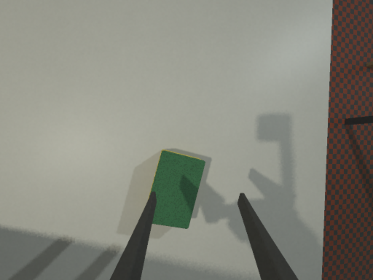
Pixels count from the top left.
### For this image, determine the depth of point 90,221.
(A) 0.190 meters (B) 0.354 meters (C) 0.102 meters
(A)

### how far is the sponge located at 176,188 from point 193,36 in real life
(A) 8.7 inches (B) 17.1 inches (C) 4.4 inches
(A)

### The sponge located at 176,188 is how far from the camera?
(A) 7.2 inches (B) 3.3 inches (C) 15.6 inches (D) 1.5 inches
(A)

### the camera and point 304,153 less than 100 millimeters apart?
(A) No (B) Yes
(A)

